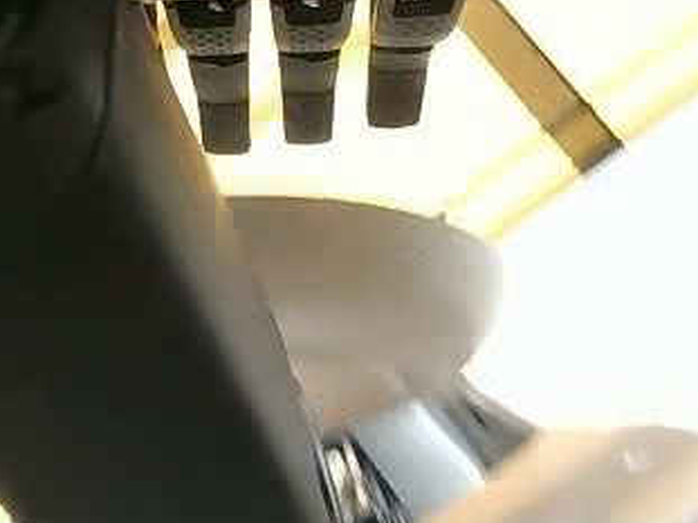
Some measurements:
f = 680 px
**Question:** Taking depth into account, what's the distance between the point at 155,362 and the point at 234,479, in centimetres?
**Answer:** About 2.1 cm apart.

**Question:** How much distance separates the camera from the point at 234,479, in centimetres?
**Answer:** Estimated at 8.0 cm.

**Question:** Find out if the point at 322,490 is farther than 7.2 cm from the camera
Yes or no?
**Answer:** yes

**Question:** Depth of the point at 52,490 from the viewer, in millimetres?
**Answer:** Depth: 71 mm.

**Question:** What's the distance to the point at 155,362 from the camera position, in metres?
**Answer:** The camera is 0.068 m from the point at 155,362.

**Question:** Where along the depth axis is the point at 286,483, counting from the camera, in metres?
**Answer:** Roughly 0.084 m from the viewpoint.

